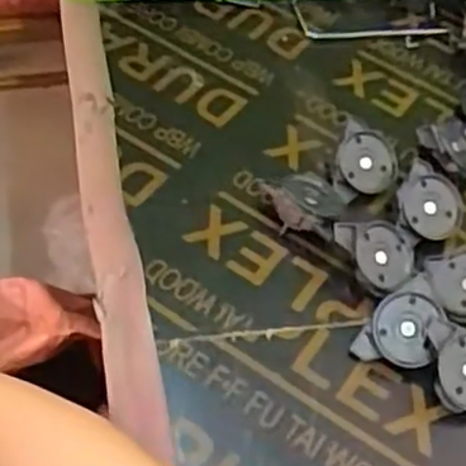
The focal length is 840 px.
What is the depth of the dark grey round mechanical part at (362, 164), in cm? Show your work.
Edges: (348, 116), (348, 202)
Real size ≈ 5.8 cm
Size in the image = 202 - 116 = 86 px
Depth = focal length · real size / size in the image = 840 · 5.8 / 86 = 56.7 cm
